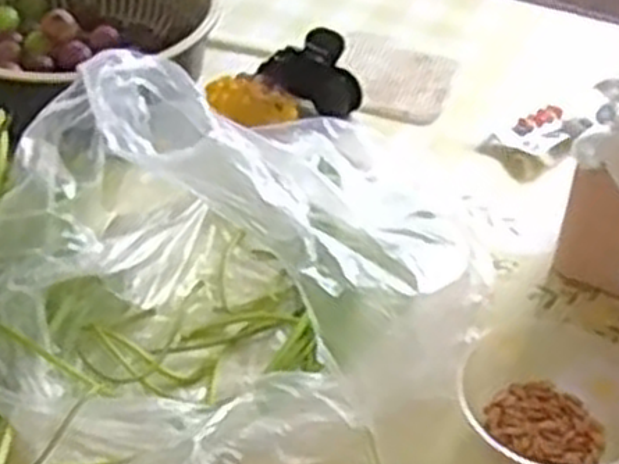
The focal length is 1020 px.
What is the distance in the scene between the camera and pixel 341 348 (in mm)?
600

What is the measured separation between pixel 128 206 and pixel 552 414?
1.007ft

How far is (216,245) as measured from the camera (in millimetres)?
694

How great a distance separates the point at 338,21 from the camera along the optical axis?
0.913 meters

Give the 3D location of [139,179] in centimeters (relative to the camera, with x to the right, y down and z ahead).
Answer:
(-11.5, -3.6, 69.6)

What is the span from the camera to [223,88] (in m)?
0.802

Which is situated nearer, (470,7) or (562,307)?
(562,307)

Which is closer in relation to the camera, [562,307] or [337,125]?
[562,307]

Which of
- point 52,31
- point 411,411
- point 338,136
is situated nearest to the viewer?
point 411,411

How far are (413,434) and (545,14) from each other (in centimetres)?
56.7

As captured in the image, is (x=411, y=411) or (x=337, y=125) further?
(x=337, y=125)

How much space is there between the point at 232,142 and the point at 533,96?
1.330 feet

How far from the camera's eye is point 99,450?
0.528m

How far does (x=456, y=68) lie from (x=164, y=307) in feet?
1.283

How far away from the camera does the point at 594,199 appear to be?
64.3 centimetres

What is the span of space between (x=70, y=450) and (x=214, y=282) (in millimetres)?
172

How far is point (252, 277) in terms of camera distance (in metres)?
0.674

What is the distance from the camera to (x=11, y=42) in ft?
2.712

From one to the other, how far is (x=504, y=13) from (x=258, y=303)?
47.9 centimetres

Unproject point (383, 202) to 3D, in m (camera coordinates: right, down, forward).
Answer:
(0.051, -0.021, 0.702)

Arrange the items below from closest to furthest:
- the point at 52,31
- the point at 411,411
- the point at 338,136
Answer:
the point at 411,411
the point at 338,136
the point at 52,31

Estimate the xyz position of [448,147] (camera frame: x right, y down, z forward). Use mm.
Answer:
(110, -67, 805)

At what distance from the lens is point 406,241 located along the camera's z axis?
602 millimetres
